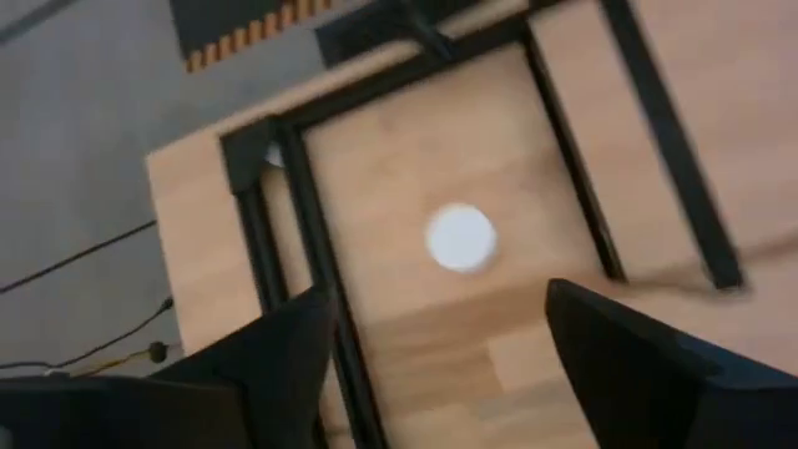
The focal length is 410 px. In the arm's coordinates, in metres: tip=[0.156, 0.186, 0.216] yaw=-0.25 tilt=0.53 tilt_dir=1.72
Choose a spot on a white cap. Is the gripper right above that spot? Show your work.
White cap: pixel (461, 232)
Spot straight below the gripper: (479, 287)
Error right in the picture ≈ -0.012 m
Error up in the picture ≈ 0.044 m
Picture right, in the arm's axes = (cos(yaw), sin(yaw)) = (cos(-0.25), sin(-0.25)) = (0.969, -0.247)
Picture up, in the arm's axes = (-sin(yaw), cos(yaw)) = (0.247, 0.969)
Move = error right · picture right + error up · picture up = -0.012 · (0.969, -0.247) + 0.044 · (0.247, 0.969) = (-0.001, 0.046) m
New position = tip + move = (0.156, 0.186) + (-0.001, 0.046) = (0.155, 0.232) m
Length of the move = √((-0.001)² + 0.046²) = 0.046 m
Lined up (within 0.02 m)? 0.046 ≥ 0.02, so no
